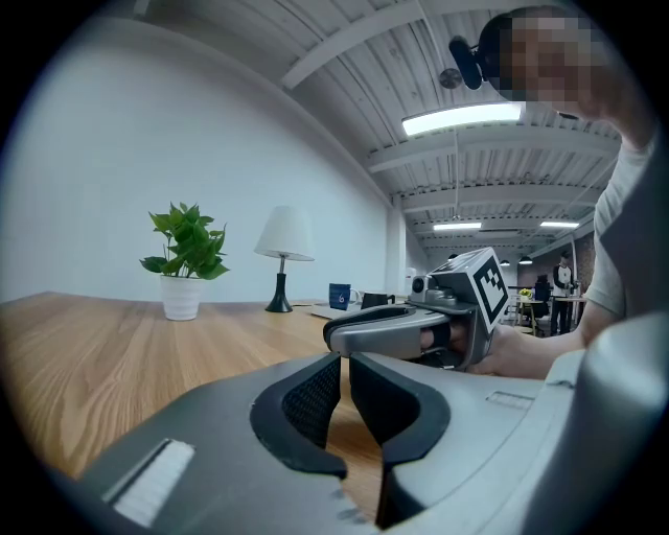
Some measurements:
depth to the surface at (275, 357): 21 cm.
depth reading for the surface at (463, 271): 12 cm.
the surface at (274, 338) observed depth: 28 cm.
